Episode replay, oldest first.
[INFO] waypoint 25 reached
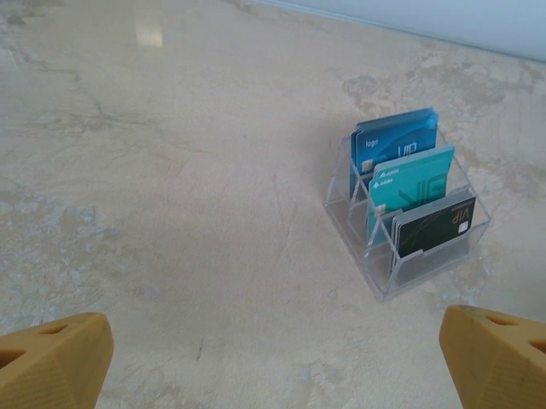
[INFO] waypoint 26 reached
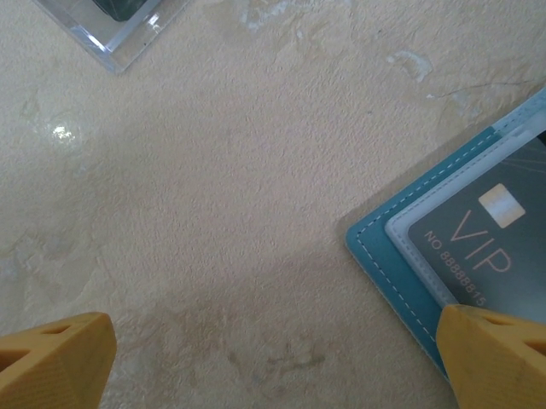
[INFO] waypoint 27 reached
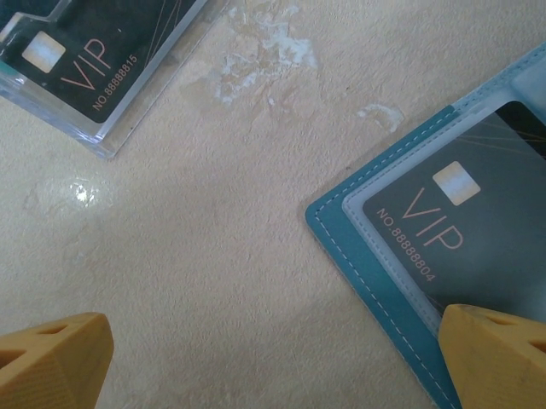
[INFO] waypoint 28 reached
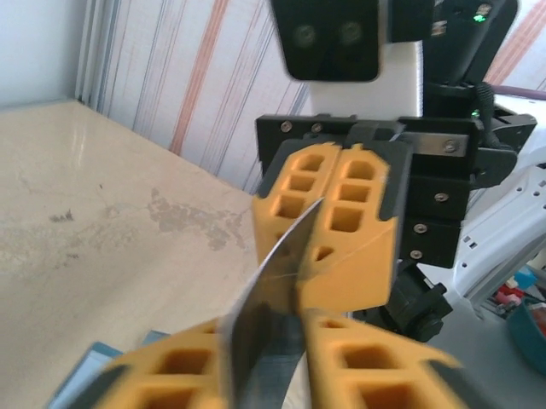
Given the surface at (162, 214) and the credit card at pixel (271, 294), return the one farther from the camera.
surface at (162, 214)
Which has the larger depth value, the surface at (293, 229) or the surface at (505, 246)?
surface at (505, 246)
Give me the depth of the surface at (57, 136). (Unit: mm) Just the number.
608
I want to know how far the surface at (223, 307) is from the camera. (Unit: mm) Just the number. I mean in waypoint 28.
446
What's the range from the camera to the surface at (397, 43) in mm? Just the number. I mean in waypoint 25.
475
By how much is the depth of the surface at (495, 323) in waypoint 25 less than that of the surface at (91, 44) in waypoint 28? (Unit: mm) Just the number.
670
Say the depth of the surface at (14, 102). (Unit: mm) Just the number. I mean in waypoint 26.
132
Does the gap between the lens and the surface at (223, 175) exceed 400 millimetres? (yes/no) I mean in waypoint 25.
No.
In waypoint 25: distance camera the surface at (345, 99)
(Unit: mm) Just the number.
384
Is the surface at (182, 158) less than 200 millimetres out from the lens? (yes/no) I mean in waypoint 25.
No.
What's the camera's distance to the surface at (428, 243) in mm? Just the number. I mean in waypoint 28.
157
